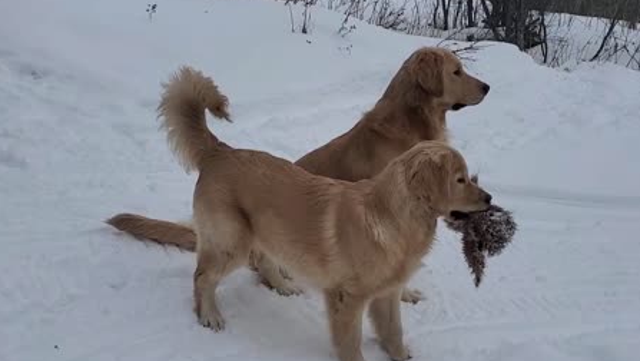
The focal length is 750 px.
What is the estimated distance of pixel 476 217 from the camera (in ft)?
13.4

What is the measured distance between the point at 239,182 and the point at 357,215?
711mm

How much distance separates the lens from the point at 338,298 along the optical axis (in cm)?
393

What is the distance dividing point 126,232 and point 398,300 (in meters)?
1.92

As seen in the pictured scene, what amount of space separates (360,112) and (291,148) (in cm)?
126

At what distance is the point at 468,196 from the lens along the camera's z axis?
376 centimetres

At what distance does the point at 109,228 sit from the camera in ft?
16.7

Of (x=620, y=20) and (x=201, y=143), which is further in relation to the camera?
(x=620, y=20)

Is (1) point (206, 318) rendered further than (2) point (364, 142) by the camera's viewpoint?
No

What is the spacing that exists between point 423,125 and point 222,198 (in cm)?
169

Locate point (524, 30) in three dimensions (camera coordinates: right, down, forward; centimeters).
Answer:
(349, -255, 1279)

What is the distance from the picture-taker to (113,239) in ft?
16.3

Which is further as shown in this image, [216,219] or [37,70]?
[37,70]

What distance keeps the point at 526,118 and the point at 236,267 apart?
4767 mm

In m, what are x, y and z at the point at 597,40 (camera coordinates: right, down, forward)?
(4.94, -2.48, 13.28)

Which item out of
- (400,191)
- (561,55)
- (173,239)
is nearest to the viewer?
(400,191)

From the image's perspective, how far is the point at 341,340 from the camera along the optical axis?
3.91 meters

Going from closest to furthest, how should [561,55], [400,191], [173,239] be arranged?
[400,191] < [173,239] < [561,55]

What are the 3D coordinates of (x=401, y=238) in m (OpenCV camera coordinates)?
(0.41, 0.29, 3.79)

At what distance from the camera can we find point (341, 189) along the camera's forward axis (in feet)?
13.4

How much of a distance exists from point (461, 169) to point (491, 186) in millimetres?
2884

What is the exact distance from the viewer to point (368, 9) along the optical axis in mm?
14432

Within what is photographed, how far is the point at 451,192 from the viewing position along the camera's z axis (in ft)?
12.2
